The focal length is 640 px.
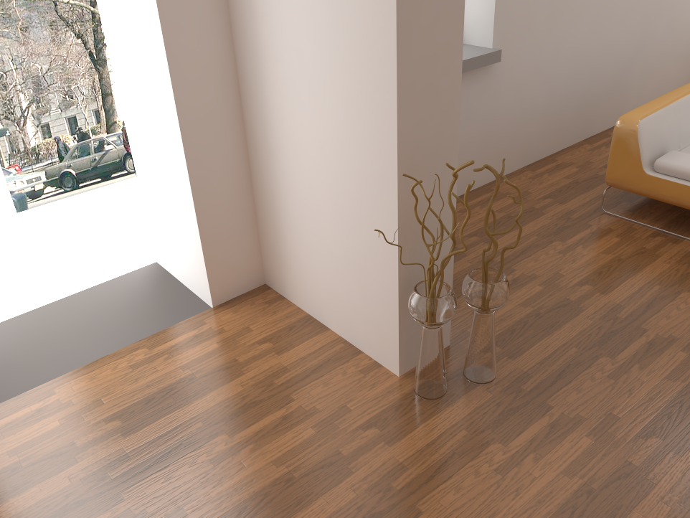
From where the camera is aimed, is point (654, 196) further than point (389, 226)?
Yes

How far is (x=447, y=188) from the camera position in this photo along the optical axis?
2.68 metres

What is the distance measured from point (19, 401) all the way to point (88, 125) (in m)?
2.57

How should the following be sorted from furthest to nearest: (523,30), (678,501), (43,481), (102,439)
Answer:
(523,30), (102,439), (43,481), (678,501)

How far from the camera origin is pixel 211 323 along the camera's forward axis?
3.40 m

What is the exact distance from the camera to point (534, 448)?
255cm

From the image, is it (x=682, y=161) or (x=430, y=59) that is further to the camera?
(x=682, y=161)

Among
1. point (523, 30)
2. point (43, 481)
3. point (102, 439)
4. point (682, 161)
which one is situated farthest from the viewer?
point (523, 30)

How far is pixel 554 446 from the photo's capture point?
8.39ft

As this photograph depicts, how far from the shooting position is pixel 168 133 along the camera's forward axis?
10.3 feet

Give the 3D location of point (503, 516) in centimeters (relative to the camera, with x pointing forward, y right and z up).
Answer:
(229, 57, -92)

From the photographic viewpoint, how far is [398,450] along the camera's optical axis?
8.47ft

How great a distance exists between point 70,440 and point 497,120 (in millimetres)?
3439

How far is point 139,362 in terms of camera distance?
3146mm

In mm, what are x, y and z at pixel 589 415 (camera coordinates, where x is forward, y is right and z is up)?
(2692, 1035, -662)

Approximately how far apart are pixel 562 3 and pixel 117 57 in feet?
10.3

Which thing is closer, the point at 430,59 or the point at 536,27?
the point at 430,59

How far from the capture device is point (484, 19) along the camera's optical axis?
4.23 metres

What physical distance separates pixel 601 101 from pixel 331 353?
3.70 m

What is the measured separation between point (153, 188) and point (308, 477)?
1.92 metres

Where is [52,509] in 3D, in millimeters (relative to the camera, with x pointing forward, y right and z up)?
(2412, -1111, -948)

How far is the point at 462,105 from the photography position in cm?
428

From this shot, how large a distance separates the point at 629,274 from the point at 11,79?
421 cm
